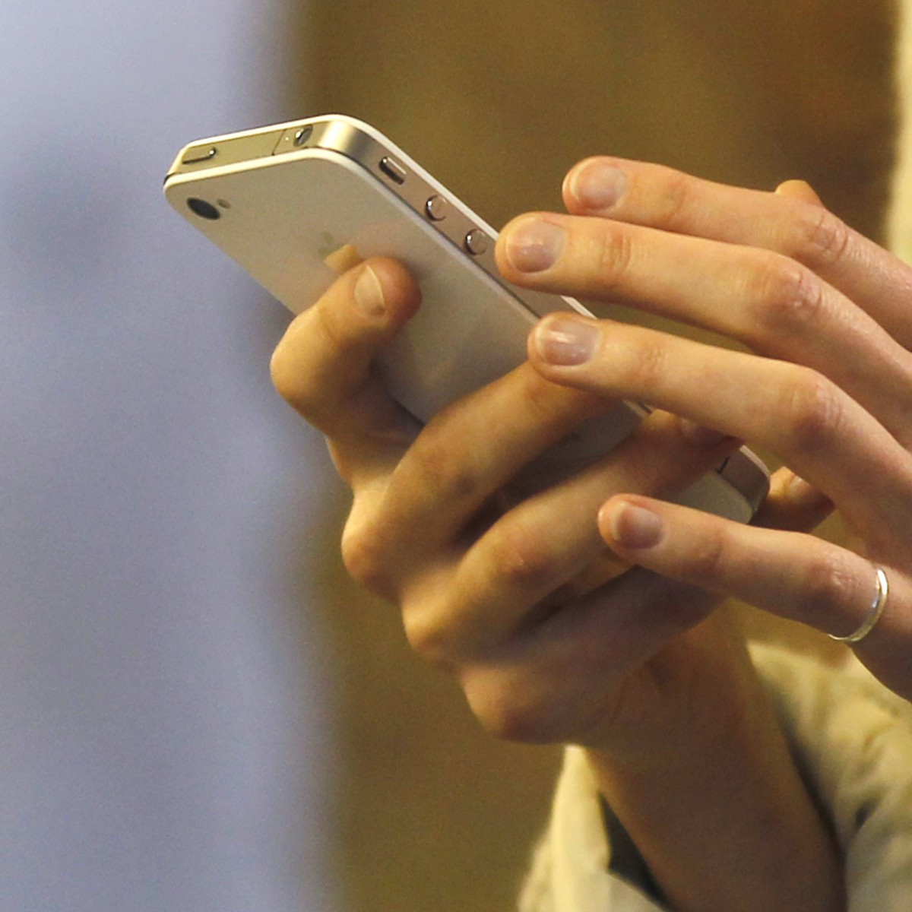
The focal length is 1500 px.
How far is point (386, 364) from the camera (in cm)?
25.9
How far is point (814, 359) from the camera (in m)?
0.226
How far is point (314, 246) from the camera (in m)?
0.248
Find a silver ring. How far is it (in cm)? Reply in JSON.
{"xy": [872, 610], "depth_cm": 23.1}
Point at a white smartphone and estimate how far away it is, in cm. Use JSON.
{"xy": [416, 229], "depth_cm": 23.2}
